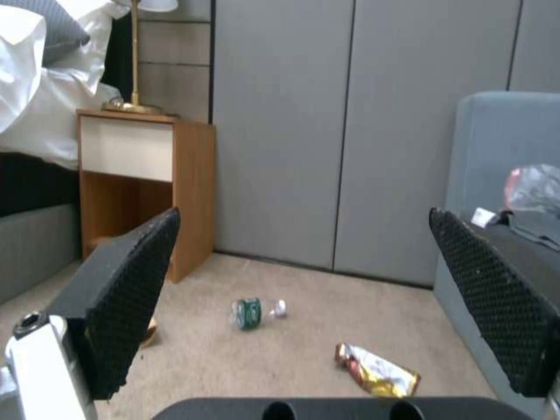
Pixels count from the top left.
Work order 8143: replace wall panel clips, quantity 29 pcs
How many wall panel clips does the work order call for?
29 pcs
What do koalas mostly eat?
Koalas mostly eat eucalyptus leaves.
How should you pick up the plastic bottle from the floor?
Close the fingers gently around its middle so that it doesn't crush or roll away.
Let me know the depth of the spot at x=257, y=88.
1.198 meters
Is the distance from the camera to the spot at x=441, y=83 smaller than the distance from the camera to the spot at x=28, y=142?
no
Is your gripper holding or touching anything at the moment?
No, nothing between the fingers
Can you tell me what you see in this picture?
Between my open gripper fingers I see a carpeted floor with a clear plastic bottle and a shiny wrapper on it, with a wooden nightstand, part of a bed, grey wall panels and a blue-grey seat around them.
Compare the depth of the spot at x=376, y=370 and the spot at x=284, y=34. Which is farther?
the spot at x=284, y=34
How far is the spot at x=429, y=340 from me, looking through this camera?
0.856 meters
